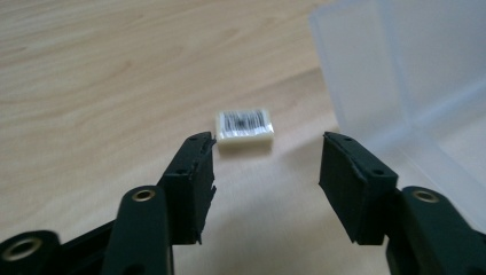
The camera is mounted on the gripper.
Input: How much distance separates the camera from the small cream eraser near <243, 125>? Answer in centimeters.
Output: 14.8 cm
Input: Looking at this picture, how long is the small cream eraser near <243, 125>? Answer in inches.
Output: 1.3 in
